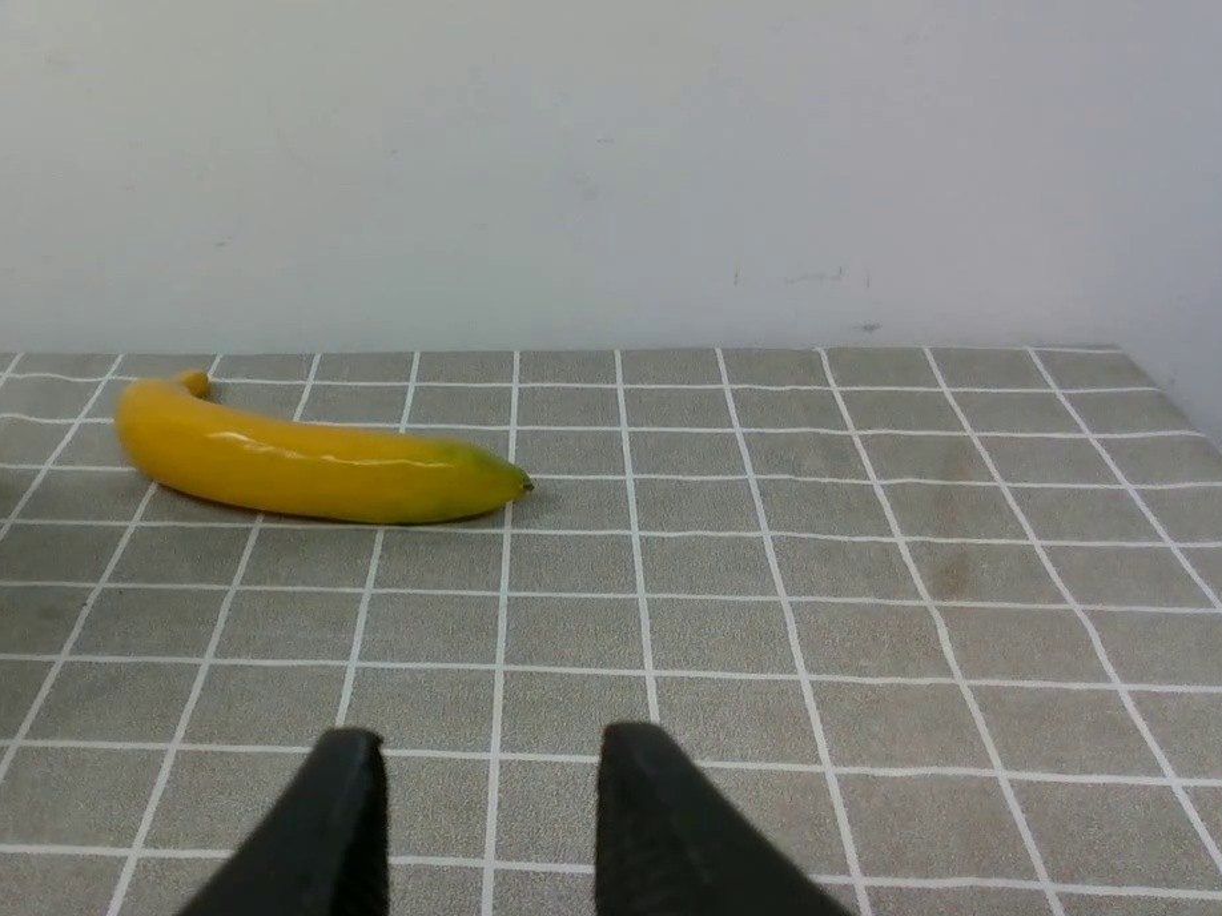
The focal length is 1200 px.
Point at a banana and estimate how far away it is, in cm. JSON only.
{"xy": [249, 461], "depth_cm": 45.5}
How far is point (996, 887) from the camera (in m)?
0.308
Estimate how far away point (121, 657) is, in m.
0.405
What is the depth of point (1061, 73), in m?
0.507
